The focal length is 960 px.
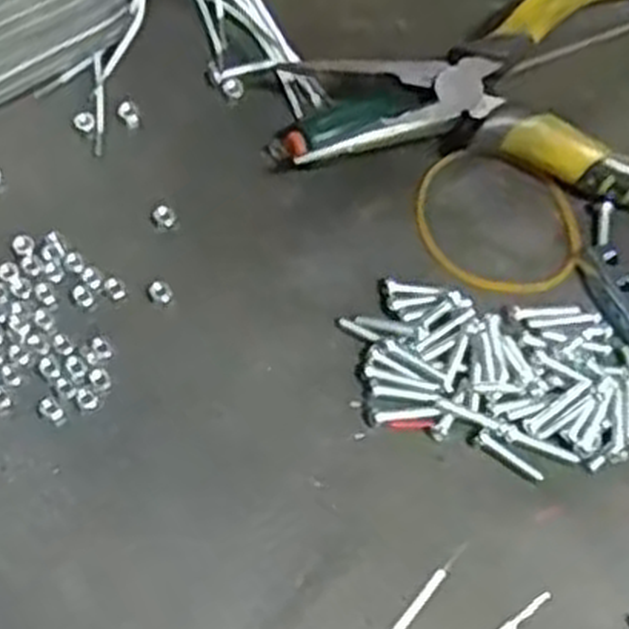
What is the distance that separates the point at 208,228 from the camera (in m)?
0.32

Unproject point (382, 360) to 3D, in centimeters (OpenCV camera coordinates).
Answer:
(2.0, 1.5, 30.1)

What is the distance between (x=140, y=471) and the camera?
0.28m

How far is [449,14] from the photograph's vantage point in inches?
14.95

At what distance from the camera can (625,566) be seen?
28.5 centimetres

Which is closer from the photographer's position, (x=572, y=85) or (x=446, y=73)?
(x=446, y=73)

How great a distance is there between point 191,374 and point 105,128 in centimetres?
9.6

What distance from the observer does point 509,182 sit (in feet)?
1.12

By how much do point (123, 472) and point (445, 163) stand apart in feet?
0.50

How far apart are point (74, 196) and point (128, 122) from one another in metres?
0.03

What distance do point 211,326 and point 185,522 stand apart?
0.212 feet

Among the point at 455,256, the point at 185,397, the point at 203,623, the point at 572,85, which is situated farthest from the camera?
the point at 572,85

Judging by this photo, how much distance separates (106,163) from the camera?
33.0 centimetres

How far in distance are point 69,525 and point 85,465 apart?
0.74 inches

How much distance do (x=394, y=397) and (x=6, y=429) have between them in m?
0.12

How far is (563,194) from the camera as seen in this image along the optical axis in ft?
1.11

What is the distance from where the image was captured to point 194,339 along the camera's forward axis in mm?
301

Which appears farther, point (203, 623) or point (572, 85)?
point (572, 85)

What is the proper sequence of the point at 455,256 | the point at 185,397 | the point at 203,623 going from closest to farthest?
the point at 203,623
the point at 185,397
the point at 455,256

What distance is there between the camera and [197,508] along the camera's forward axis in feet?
0.91

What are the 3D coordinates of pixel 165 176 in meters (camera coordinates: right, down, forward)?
(-0.051, -0.046, 0.327)

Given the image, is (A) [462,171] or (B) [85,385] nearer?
(B) [85,385]

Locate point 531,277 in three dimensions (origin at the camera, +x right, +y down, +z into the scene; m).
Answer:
(0.069, -0.011, 0.327)
